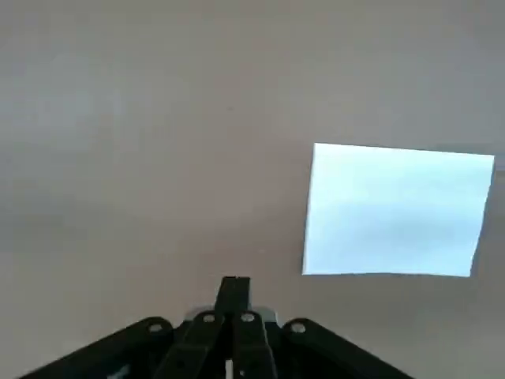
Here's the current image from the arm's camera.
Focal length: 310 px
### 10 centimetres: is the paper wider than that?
yes

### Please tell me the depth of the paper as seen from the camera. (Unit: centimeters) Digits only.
49.3

